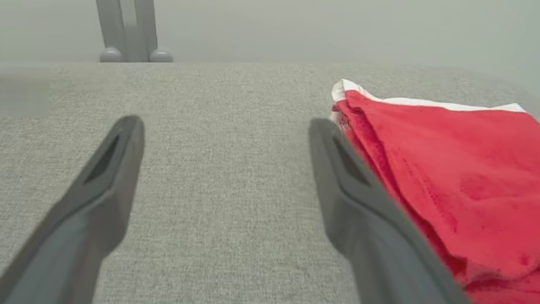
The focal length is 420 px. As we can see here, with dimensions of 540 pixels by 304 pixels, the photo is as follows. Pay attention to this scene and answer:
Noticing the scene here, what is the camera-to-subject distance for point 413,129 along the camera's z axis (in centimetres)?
27.8

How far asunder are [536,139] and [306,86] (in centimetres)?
17.3

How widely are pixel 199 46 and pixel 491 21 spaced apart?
50.1cm

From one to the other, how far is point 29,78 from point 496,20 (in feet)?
2.415

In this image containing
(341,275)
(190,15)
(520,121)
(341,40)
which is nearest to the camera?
(341,275)

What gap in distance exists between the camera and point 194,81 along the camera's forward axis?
0.382 meters

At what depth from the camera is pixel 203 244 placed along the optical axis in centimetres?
24.1

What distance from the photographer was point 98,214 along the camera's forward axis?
77 mm

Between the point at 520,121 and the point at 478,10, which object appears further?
the point at 478,10

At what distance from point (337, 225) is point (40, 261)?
5.6 centimetres

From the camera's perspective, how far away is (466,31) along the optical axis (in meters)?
0.746

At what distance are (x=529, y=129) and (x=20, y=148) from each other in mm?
357

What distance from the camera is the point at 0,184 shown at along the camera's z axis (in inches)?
10.06

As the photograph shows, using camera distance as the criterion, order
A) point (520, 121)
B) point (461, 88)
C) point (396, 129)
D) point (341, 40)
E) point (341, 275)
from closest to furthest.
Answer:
point (341, 275) < point (396, 129) < point (520, 121) < point (461, 88) < point (341, 40)

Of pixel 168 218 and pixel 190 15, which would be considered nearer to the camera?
pixel 168 218

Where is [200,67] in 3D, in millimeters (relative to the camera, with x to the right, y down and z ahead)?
(-69, -84, 405)

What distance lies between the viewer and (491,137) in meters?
0.296

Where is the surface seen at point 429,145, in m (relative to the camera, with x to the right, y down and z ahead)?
(0.093, -0.005, 0.262)

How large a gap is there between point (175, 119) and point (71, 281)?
10.54 inches

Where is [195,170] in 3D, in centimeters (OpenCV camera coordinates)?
(-5.1, 1.2, 28.4)

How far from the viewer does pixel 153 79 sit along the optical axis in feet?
1.248

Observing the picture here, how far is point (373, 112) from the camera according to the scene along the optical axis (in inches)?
10.77

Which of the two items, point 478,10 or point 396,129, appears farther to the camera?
point 478,10
